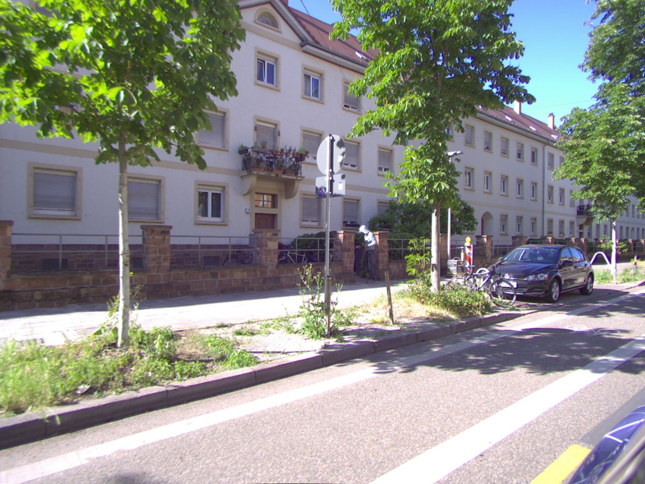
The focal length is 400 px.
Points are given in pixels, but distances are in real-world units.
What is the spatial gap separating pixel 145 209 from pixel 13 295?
25.5 feet

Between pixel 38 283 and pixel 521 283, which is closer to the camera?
pixel 38 283

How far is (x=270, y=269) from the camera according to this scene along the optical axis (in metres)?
10.7

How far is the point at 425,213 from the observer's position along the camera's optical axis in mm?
19882

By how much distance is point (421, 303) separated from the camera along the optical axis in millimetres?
7990

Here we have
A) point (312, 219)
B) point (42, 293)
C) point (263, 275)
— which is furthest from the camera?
point (312, 219)

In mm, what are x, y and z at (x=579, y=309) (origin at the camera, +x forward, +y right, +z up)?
(9583, 5863, -1488)

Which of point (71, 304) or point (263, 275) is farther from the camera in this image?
point (263, 275)

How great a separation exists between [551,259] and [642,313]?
260cm

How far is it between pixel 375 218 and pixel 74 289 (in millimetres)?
14929

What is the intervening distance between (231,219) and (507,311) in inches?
445

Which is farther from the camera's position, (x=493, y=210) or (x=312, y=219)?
(x=493, y=210)

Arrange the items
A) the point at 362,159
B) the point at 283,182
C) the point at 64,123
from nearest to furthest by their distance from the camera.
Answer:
the point at 64,123, the point at 283,182, the point at 362,159

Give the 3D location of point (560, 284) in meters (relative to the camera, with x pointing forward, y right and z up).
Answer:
(10.79, 6.12, -1.05)

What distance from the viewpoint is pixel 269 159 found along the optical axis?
17590 mm

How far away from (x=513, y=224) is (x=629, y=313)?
25.9 metres

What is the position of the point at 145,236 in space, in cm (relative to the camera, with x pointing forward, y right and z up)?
(865, -393, 13)

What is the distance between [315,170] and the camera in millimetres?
19481

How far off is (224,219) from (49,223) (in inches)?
245

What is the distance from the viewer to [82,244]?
12824mm

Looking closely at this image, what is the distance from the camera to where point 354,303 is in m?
8.92

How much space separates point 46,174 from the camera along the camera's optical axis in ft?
40.3

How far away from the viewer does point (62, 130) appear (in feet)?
15.1
